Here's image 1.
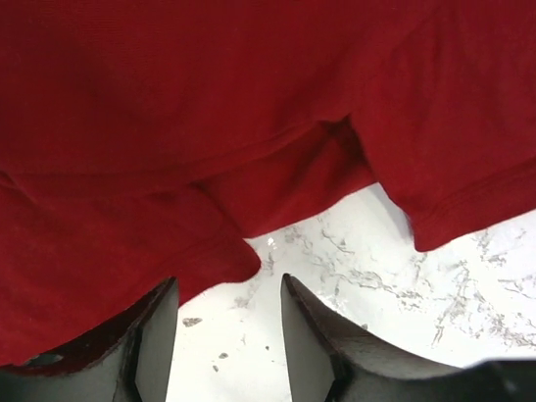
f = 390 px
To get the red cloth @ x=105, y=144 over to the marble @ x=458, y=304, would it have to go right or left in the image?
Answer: right
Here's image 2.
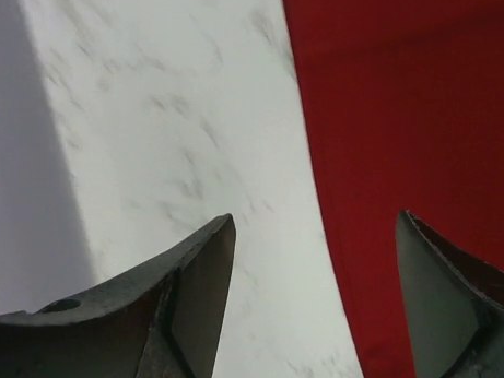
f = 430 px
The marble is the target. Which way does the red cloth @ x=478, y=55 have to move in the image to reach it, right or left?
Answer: left
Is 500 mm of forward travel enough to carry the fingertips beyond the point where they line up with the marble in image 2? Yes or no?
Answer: yes
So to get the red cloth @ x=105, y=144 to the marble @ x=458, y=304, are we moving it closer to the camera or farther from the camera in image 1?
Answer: farther
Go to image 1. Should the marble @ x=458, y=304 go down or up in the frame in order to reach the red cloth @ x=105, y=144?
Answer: up
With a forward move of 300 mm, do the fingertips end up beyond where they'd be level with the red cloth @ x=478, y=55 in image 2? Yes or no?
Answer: yes
